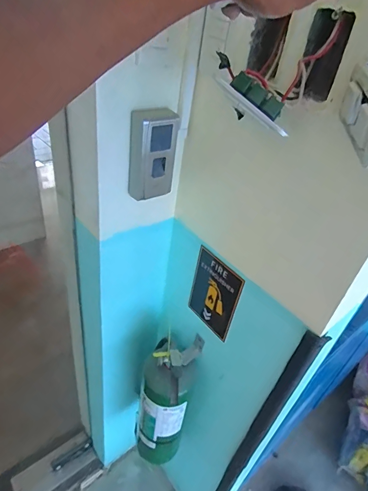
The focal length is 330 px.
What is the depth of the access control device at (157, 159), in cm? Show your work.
Edge pixels: (154, 108), (151, 198)
Actual span ≈ 16.1 cm
Span in the image = √((154 - 151)² + (198 - 108)²) = 90 px
Depth = focal length · actual span / span in the image = 330 · 16.1 / 90 = 59.0 cm
